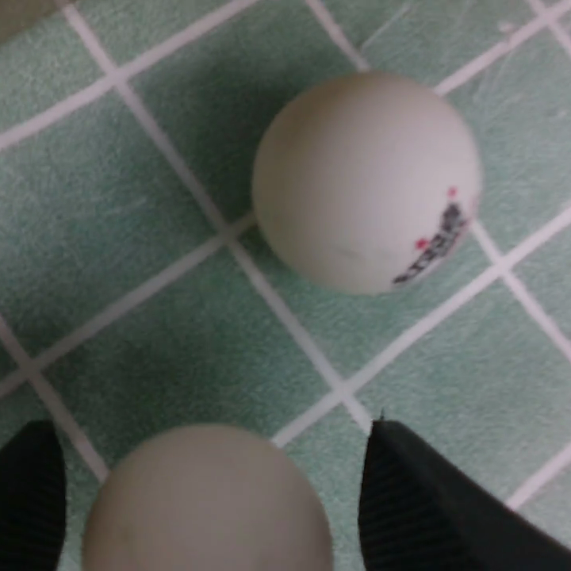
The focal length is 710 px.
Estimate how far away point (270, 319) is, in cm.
14.6
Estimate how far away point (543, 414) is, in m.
0.156
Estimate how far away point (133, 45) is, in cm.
15.0
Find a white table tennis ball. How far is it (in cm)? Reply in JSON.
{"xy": [365, 187], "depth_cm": 11.8}
